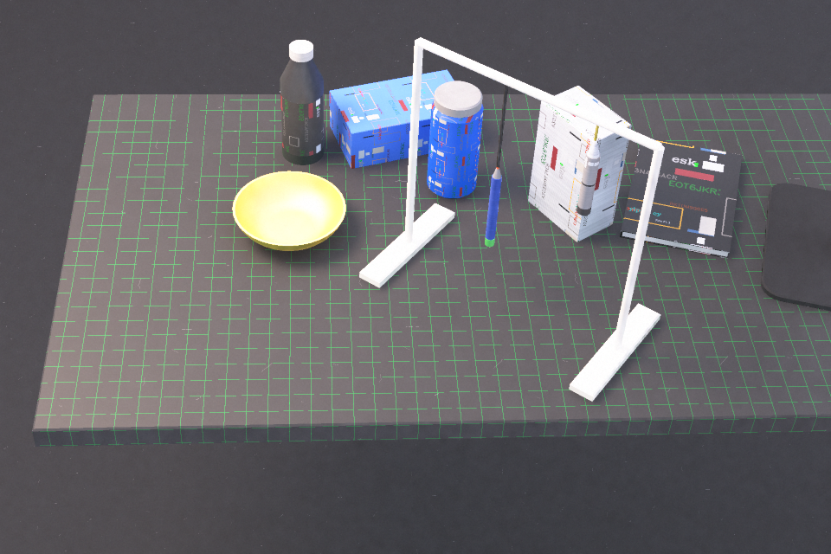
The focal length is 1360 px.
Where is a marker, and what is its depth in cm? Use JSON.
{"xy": [589, 180], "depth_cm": 142.8}
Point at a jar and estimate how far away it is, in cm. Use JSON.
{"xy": [454, 139], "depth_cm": 167.5}
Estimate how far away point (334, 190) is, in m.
1.70
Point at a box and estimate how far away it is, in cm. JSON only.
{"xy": [382, 119], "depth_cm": 176.6}
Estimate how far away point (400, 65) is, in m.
3.17
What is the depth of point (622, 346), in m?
1.56
